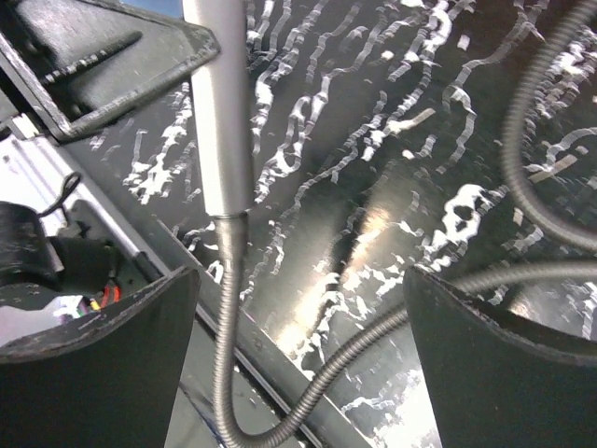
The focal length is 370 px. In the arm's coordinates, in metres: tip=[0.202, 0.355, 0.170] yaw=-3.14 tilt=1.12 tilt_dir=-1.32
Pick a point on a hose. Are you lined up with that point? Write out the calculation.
Hose: pixel (230, 229)
Spot straight below the gripper: (391, 285)
Error right in the image ≈ -0.063 m
Error up in the image ≈ 0.031 m
Image right, in the arm's axes = (cos(yaw), sin(yaw)) = (cos(-3.14), sin(-3.14)) = (-1.000, -0.002)
Image up, in the arm's axes = (-sin(yaw), cos(yaw)) = (0.002, -1.000)
Move = error right * image right + error up * image up = -0.063 * (-1.000, -0.002) + 0.031 * (0.002, -1.000) = (0.063, -0.031) m
New position = tip + move = (0.202, 0.355) + (0.063, -0.031) = (0.265, 0.324) m
Distance to move = sqrt(0.063^2 + (-0.031)^2) = 0.070 m
Lined up (within 0.02 m)? 0.070 >= 0.02, so no
